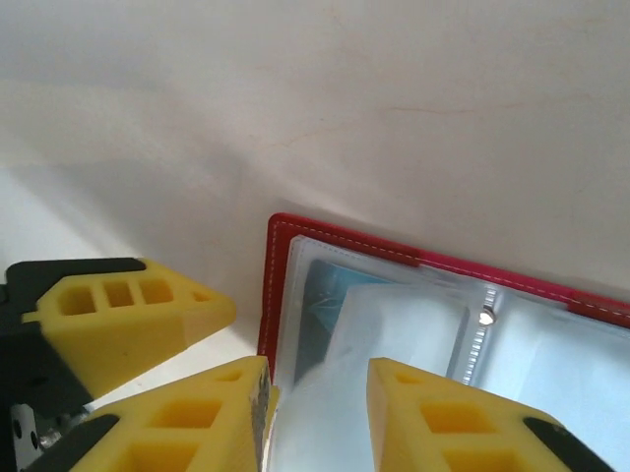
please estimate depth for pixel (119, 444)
about 57 mm

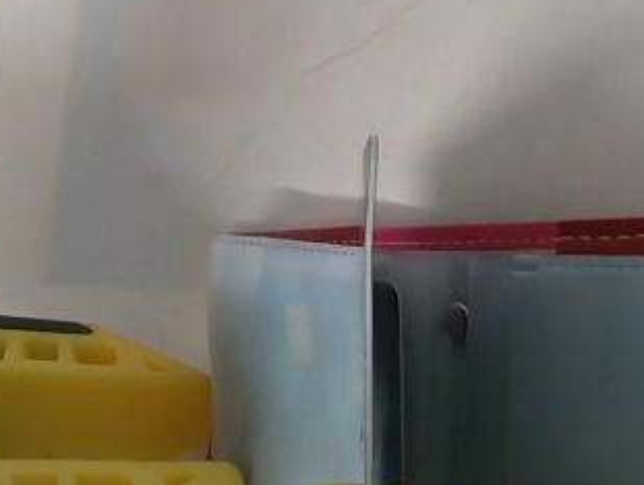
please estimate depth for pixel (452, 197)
about 138 mm

